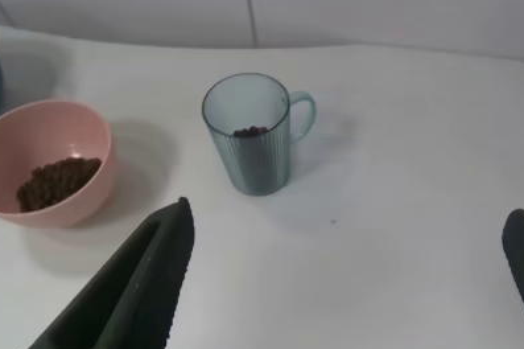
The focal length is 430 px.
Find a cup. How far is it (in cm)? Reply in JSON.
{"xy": [250, 152], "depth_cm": 40.2}
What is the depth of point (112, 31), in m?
0.614
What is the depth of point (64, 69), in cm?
57.6
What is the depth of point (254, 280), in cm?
43.0
